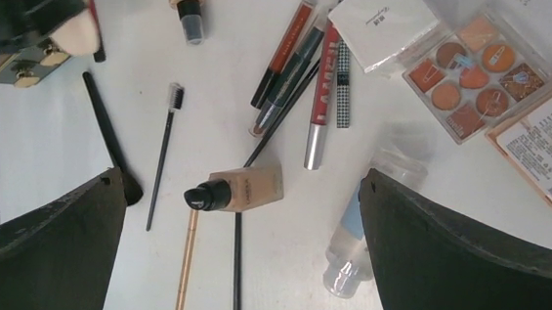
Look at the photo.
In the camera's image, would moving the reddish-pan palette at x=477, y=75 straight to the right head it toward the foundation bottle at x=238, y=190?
no
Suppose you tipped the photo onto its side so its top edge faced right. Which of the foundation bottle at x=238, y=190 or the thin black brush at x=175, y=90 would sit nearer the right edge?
the thin black brush
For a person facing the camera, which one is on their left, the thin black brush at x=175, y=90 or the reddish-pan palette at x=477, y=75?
the reddish-pan palette
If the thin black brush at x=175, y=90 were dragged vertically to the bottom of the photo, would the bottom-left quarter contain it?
yes
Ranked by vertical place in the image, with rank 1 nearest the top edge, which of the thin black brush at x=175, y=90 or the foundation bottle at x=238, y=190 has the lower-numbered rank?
the thin black brush
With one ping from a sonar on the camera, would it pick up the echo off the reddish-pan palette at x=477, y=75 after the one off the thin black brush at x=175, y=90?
no
